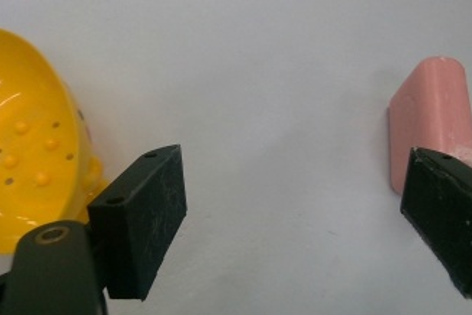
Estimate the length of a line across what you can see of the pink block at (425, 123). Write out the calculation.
True size ≈ 5.4 cm
Edges: (388, 130), (471, 116)
Apparent size = √((471 - 388)² + (130 - 116)²) = 84 px
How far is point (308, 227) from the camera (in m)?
0.195
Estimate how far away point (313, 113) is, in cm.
22.9
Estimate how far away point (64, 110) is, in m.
0.178
